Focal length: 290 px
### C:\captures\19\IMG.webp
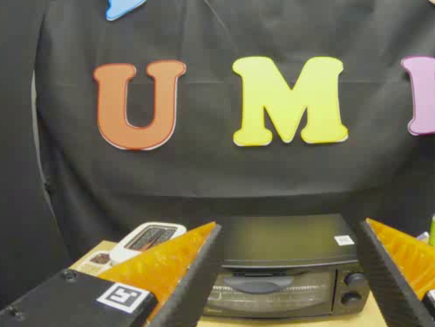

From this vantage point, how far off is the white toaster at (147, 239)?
0.591 metres

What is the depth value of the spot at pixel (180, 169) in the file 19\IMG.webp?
0.825 metres

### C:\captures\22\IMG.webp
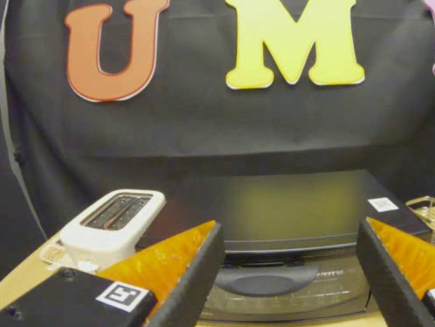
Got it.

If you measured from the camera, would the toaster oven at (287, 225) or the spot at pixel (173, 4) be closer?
the toaster oven at (287, 225)

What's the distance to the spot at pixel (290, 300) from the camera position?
0.290 metres

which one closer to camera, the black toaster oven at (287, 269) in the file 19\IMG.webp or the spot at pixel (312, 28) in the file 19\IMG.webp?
the black toaster oven at (287, 269) in the file 19\IMG.webp

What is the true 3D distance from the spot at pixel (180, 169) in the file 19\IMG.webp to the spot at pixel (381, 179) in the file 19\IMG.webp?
0.594 metres

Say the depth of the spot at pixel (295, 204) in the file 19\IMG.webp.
0.788 metres

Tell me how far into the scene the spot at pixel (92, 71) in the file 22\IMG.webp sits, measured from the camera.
0.639 metres

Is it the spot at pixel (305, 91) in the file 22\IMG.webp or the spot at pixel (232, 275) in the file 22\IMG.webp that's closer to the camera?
the spot at pixel (232, 275) in the file 22\IMG.webp

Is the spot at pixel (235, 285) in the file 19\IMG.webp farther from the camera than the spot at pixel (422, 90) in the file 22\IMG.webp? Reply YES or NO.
NO

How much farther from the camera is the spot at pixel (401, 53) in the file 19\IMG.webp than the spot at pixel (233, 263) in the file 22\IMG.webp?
0.456 metres

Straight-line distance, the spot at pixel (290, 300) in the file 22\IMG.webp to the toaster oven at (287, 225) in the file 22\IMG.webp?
0.106 metres

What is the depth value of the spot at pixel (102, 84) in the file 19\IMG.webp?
0.836 metres

